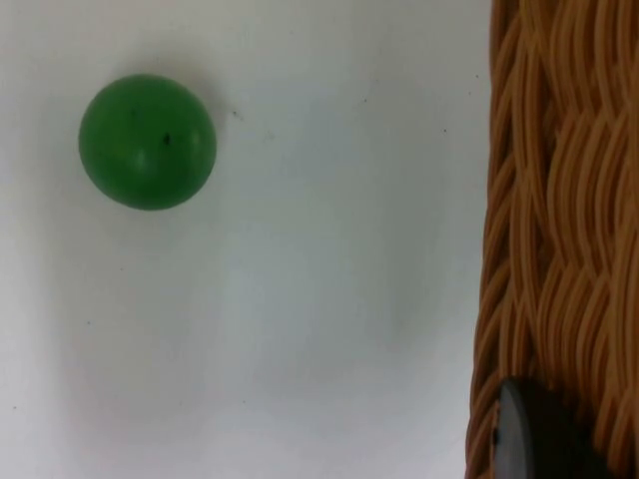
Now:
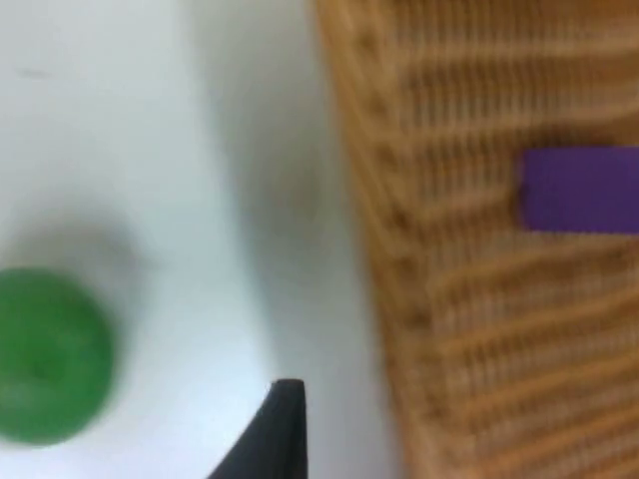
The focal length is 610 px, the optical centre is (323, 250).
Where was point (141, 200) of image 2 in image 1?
[228, 64]
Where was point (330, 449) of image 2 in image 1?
[325, 287]
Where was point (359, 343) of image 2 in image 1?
[357, 213]
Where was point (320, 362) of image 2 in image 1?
[329, 220]
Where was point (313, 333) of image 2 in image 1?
[327, 197]
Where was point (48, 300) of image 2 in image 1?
[183, 106]
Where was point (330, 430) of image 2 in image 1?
[327, 273]
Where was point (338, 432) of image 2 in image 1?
[332, 276]
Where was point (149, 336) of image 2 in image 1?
[216, 169]
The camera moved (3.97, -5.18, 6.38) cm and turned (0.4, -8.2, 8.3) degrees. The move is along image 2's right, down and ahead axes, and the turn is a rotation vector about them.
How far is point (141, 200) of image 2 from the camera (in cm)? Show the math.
Same point in image 1: (228, 64)
Lens distortion: small
With the camera's turn undone = (228, 64) rotated by (-0.4, 8.2, -8.3) degrees = (291, 80)
Shift in x = 291 - 141 = 150 px
Pixels from centre = 291 - 323 = -32 px
Depth = (focal length · move right - pixels from centre · move ahead) / shift = (610 · 3.97 - (-32) · 6.38) / 150 = (2421.7 - (-204.16)) / 150 = 2625.86 / 150 = 17.5 cm
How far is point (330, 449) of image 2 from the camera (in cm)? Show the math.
Same point in image 1: (325, 287)
Lens distortion: small
With the camera's turn undone = (325, 287) rotated by (-0.4, 8.2, -8.3) degrees = (418, 285)
Shift in y = 285 - 449 = -164 px
Pixels from centre = 285 - 250 = 35 px
Depth = (focal length · move down - pixels from centre · move ahead) / shift = (610 · (-5.18) - 35 · 6.38) / (-164) = (-3159.8 - 223.3) / (-164) = -3383.1 / (-164) = 20.6 cm
